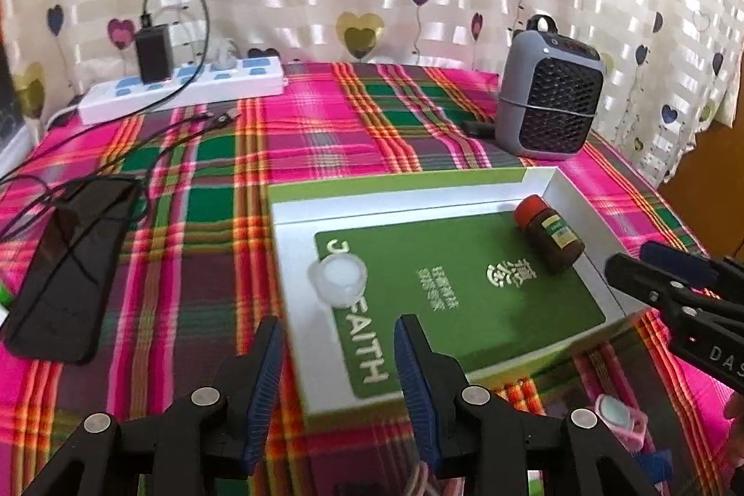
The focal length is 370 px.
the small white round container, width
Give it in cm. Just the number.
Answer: 3.1
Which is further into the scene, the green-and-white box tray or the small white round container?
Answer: green-and-white box tray
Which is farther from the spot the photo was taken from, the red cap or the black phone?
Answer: red cap
